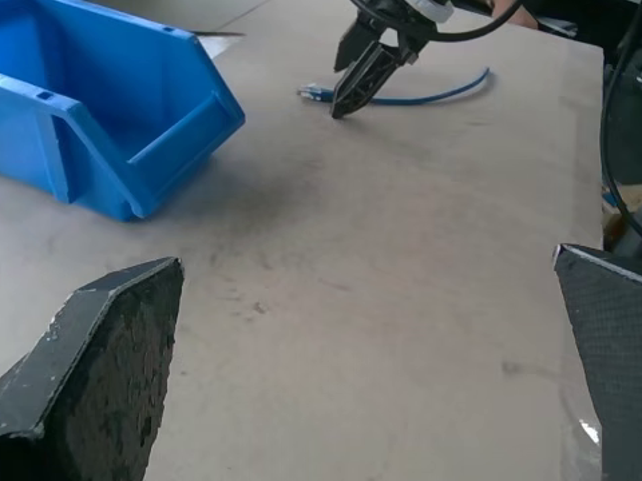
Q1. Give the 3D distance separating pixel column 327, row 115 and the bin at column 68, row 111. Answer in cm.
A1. 23.8

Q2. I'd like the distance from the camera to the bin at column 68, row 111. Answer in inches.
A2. 9.9

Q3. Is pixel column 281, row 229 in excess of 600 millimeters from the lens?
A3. no

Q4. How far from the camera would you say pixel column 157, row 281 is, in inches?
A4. 3.4

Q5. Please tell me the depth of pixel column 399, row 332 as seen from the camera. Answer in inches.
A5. 11.2

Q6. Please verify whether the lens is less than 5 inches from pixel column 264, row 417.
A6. no

